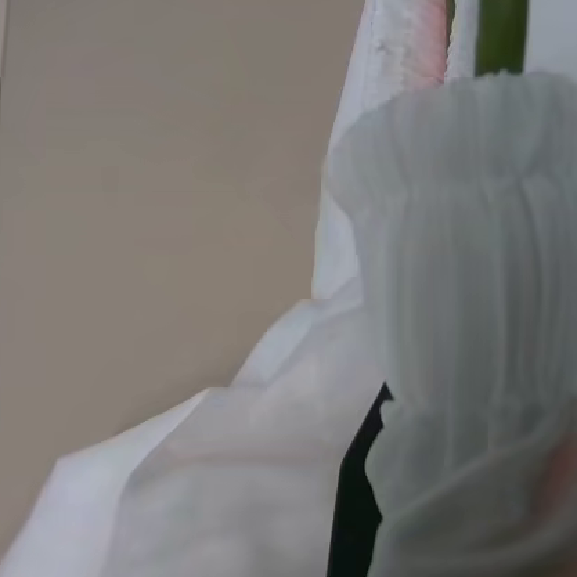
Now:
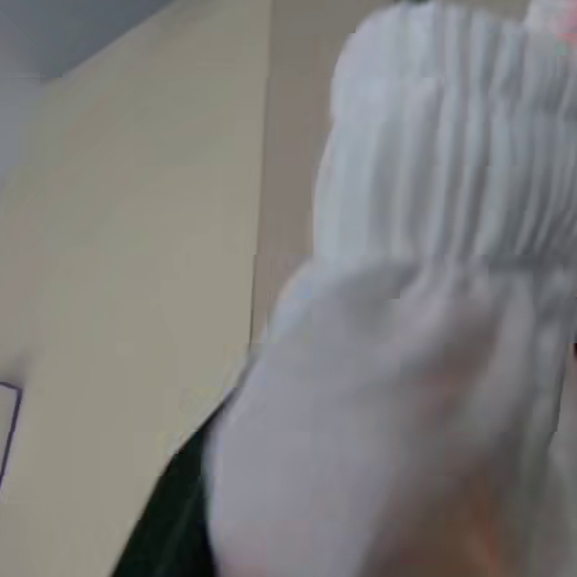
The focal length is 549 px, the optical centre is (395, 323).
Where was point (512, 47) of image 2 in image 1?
moved
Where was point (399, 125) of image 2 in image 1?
moved
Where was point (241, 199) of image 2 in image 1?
out of view
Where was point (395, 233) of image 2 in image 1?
moved
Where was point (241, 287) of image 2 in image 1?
out of view
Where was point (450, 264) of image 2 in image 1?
moved
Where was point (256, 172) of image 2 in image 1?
out of view
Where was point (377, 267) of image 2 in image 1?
moved
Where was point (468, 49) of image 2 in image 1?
moved
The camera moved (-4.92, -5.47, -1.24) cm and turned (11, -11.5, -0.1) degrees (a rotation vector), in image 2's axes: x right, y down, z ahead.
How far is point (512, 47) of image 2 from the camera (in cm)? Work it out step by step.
Same point in image 1: it moved, so can't triangulate
Estimated depth: about 7.0 cm
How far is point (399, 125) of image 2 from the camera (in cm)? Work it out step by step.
Same point in image 1: it moved, so can't triangulate
Estimated depth: about 6.7 cm
